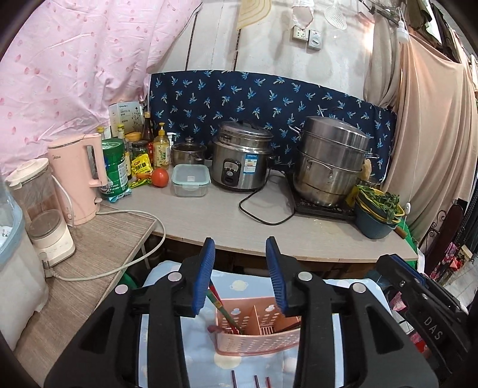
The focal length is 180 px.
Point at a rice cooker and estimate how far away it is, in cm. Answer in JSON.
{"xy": [242, 158], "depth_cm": 69.0}
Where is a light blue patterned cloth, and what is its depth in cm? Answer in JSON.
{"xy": [198, 343], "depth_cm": 26.8}
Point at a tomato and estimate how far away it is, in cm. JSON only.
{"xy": [160, 177], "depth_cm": 69.4}
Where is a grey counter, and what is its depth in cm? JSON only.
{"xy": [227, 221], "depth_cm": 59.4}
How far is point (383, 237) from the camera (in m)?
0.595
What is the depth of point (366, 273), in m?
0.728
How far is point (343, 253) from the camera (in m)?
0.512
